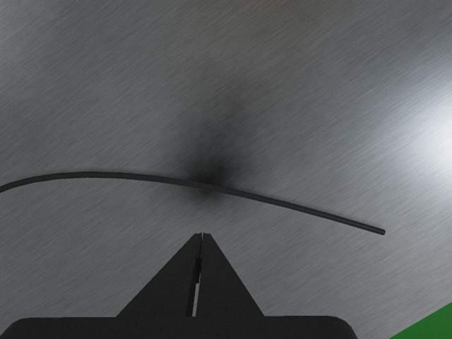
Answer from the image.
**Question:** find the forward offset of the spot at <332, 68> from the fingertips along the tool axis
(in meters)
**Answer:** Around 0.045 m forward.

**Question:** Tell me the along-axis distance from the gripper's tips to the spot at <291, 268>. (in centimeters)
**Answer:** The spot at <291, 268>: 4.0 cm.

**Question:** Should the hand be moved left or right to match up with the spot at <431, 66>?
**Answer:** Right.

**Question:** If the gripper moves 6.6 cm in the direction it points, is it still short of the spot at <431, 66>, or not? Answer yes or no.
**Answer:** no

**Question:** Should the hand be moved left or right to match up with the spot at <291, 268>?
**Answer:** Easy: right.

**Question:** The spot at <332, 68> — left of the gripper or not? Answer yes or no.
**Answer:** no

